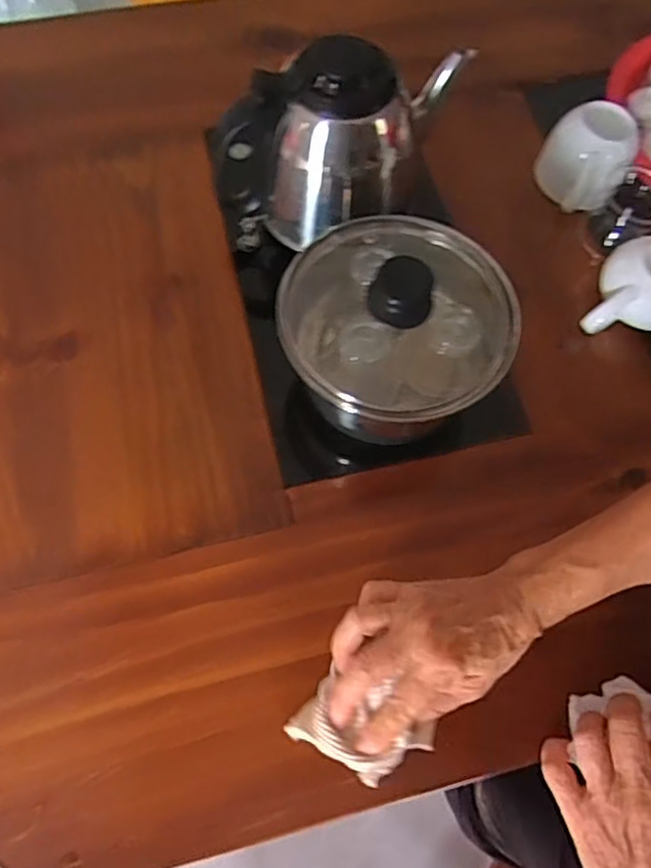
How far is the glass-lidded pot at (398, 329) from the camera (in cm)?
45.9
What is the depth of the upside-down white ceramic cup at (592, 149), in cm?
57.3
